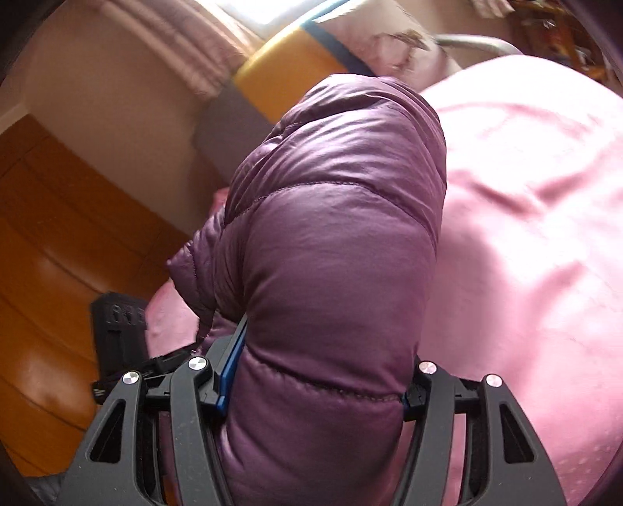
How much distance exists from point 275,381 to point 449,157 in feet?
0.803

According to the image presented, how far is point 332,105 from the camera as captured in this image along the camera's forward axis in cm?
10.6

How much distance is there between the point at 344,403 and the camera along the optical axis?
0.063m

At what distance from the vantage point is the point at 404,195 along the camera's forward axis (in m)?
0.085

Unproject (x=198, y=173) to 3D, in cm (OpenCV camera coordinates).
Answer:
(-71.2, -56.4, 133.4)

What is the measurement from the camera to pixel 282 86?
78.0 cm

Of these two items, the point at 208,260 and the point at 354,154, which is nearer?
the point at 354,154

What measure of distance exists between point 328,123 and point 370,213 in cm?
5.5

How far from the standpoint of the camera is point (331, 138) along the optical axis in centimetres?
9.6

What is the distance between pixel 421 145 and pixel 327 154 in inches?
1.95

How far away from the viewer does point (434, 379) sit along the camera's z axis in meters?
0.069

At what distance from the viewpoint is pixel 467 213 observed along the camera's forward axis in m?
0.160

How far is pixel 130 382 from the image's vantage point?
0.060 metres

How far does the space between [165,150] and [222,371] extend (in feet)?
5.336

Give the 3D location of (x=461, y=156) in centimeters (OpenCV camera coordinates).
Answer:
(14.8, -10.4, 18.6)

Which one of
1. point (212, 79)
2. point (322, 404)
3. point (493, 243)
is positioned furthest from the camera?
point (212, 79)

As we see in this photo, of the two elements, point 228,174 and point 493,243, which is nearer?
point 493,243

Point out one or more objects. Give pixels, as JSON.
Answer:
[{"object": "wooden wardrobe", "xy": [58, 241]}]
